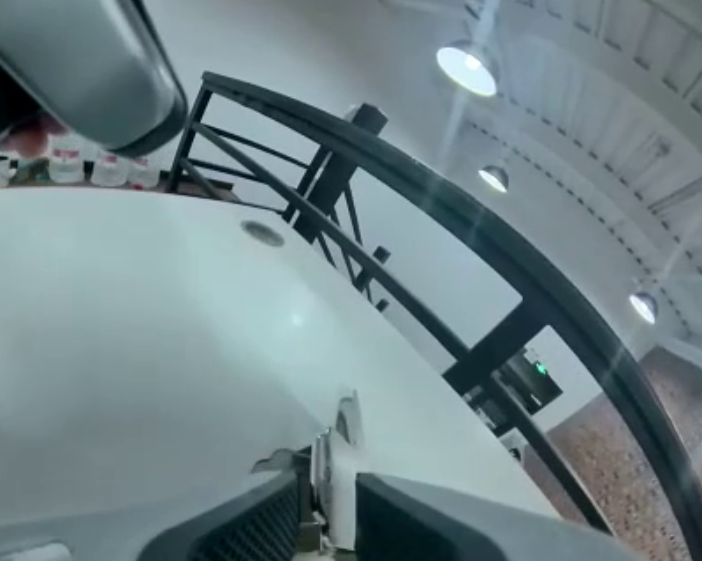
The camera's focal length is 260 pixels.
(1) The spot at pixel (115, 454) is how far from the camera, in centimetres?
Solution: That's 8.6 centimetres.
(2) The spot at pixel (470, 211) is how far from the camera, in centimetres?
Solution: That's 49.5 centimetres.
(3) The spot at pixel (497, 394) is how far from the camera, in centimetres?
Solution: That's 46.4 centimetres.
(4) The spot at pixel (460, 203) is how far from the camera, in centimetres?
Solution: That's 50.3 centimetres.
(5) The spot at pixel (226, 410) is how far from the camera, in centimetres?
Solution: That's 14.4 centimetres.
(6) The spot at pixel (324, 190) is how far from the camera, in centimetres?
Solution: That's 200.4 centimetres.
